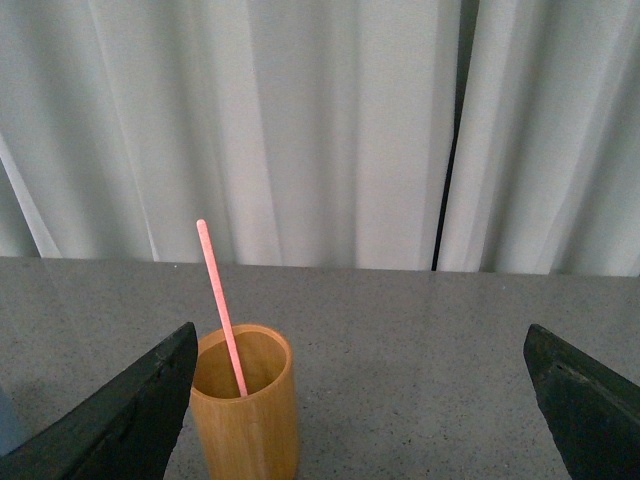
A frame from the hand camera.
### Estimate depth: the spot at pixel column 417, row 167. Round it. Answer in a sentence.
The camera is separated from the spot at pixel column 417, row 167 by 21 in.

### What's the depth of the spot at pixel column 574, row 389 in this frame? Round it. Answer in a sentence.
The distance between the camera and the spot at pixel column 574, row 389 comes out to 3 in.

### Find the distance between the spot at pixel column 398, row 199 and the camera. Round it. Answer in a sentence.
The estimated depth of the spot at pixel column 398, row 199 from the camera is 22 in.

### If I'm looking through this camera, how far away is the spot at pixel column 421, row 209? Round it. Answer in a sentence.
The camera sees the spot at pixel column 421, row 209 at a depth of 22 in.

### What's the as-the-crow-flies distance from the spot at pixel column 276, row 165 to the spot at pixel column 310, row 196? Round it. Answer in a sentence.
Taking depth into account, the spot at pixel column 276, row 165 and the spot at pixel column 310, row 196 are 3 in apart.

